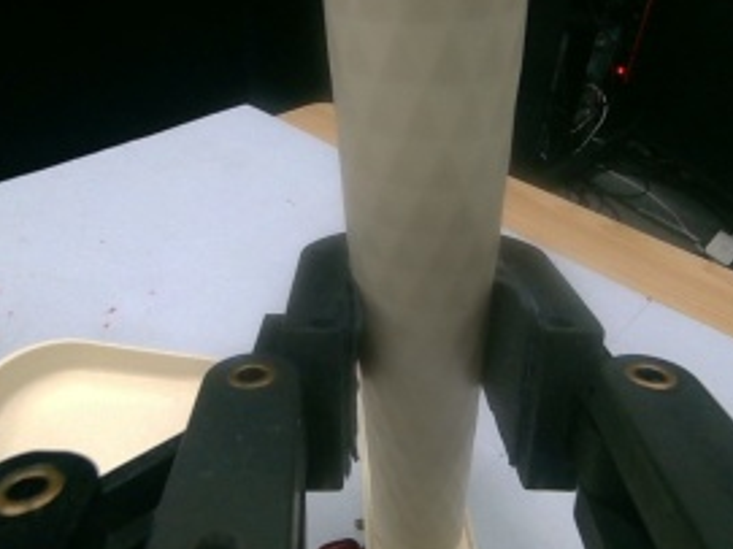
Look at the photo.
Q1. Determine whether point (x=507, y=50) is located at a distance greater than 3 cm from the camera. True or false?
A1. true

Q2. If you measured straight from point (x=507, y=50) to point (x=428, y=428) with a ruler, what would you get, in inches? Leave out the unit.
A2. 2.4

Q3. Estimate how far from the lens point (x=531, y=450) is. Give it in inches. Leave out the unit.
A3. 3.2

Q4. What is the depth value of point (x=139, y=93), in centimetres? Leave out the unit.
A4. 105.3

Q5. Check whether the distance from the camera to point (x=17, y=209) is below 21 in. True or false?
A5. true

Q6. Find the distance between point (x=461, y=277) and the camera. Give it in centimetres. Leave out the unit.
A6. 8.3

